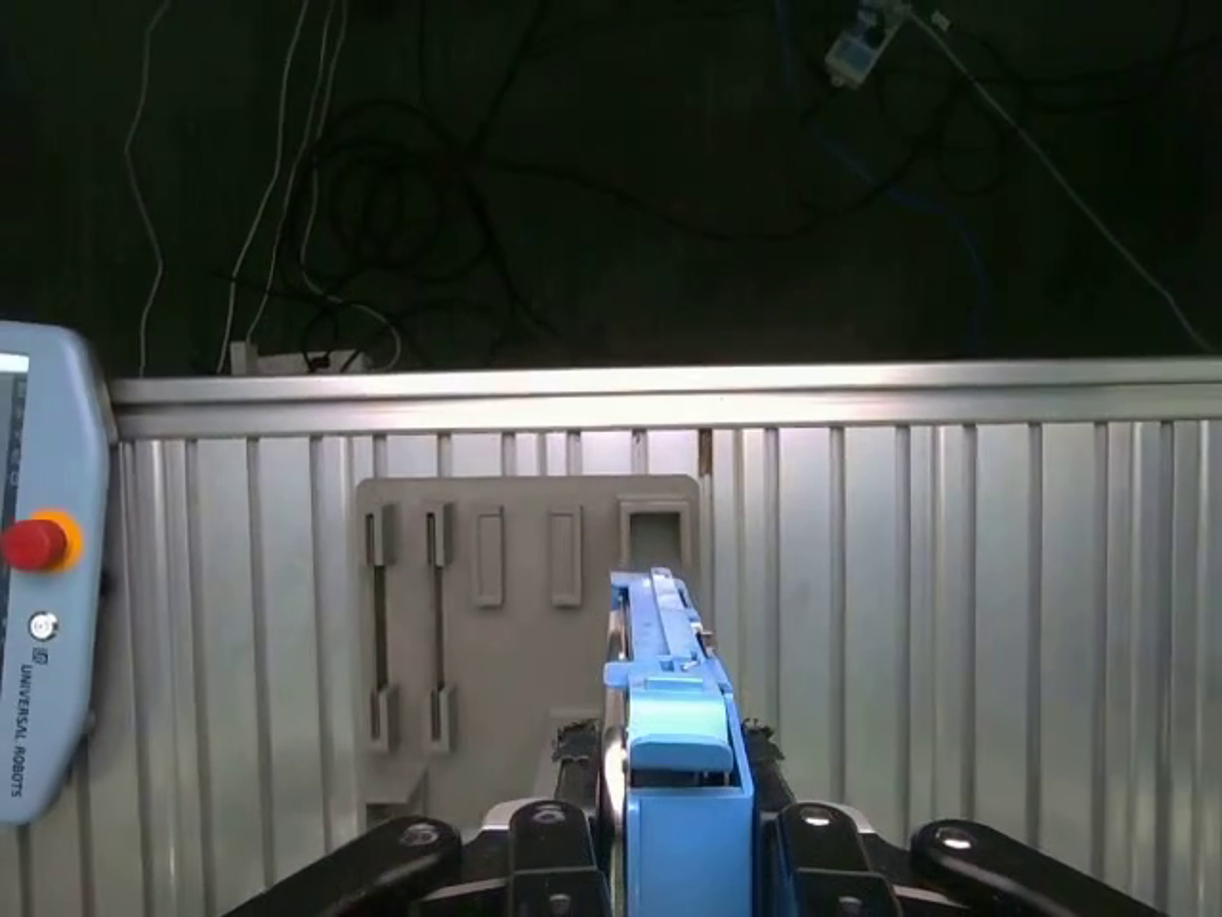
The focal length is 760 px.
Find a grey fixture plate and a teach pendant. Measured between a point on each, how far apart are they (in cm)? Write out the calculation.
Grey fixture plate: at (526, 612), depth ≈ 45.5 cm
Teach pendant: at (39, 595), depth ≈ 43.4 cm
Difference across the image ≈ 28.1 cm
Depth difference = 45.5 − 43.4 = 2.1 cm
Straight-line distance = √(difference across the image² + depth difference²) = √(28.1² + 2.1²) = 28.2 cm
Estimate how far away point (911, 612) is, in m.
0.459
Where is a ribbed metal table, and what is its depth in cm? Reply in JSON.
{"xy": [955, 612], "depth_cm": 45.8}
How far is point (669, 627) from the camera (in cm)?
18.7
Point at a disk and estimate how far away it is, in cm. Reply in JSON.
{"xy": [615, 780], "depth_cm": 13.3}
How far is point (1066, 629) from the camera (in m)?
0.456
